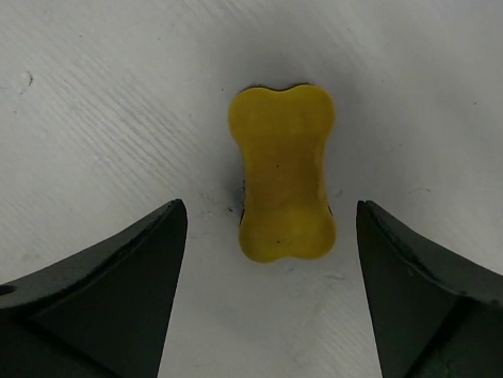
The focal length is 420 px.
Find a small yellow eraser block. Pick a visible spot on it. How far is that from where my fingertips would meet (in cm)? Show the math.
Where the fingertips would meet: pixel (271, 209), depth ≈ 14.9 cm
Small yellow eraser block: pixel (281, 128), depth ≈ 15.6 cm
Forward = object depth - fingertip depth = 15.6 - 14.9 = 0.7 cm
Right of the fingertips ≈ 0.4 cm
Down from the fingertips ≈ -2.9 cm
Distance = sqrt(forward^2 + right^2 + down^2) = sqrt(0.7^2 + 0.4^2 + (-2.9)^2) = 3.0 cm
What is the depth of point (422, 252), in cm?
9.5
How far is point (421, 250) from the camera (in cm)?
9.6
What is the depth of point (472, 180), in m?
0.186
